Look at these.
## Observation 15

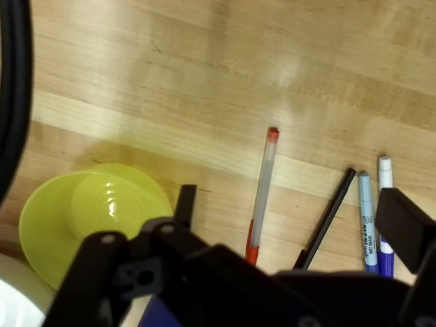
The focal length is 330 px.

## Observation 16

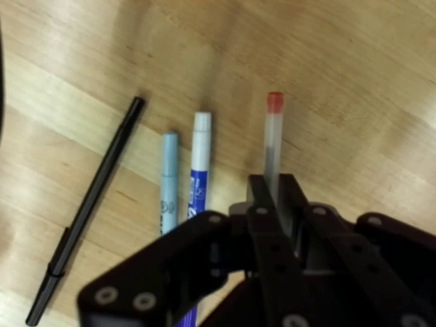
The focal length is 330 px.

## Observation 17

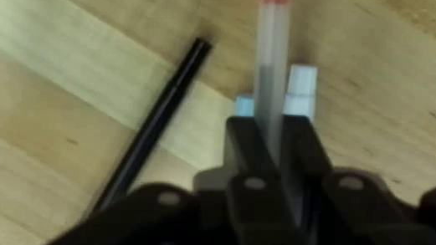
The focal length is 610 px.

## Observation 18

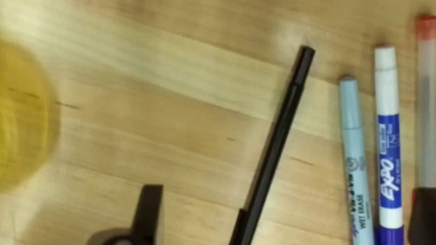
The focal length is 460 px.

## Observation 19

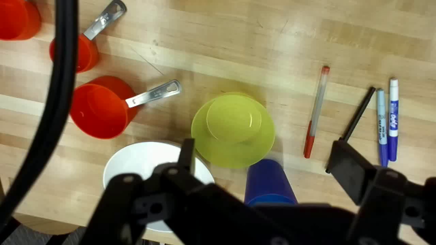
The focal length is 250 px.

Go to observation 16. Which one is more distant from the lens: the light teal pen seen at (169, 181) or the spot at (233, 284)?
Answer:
spot at (233, 284)
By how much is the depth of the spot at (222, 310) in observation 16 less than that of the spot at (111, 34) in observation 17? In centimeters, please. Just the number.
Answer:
11.7
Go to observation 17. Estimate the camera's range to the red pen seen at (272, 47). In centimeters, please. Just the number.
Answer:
16.4
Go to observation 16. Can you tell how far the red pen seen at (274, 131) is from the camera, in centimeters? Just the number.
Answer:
16.8
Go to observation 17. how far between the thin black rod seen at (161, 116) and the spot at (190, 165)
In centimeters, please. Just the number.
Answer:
2.2
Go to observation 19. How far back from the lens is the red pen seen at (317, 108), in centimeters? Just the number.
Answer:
37.5
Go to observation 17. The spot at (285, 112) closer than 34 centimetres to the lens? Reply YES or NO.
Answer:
YES
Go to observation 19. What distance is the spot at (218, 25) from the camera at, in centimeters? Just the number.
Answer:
34.1
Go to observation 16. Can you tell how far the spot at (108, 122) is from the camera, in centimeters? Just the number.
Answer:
18.0
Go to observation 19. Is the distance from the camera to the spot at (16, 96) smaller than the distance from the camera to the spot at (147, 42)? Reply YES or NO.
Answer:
NO
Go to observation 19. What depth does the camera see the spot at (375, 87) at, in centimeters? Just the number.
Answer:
35.7
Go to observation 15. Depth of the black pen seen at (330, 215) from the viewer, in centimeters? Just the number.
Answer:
28.7
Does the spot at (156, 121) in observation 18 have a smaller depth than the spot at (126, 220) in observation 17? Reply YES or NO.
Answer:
NO
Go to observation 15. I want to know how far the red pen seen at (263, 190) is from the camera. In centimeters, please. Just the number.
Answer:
28.5
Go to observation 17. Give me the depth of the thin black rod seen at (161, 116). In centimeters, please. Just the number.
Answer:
20.4
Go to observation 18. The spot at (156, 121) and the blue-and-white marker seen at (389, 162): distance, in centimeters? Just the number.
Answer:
11.5
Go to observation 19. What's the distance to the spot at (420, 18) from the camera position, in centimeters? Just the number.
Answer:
31.4
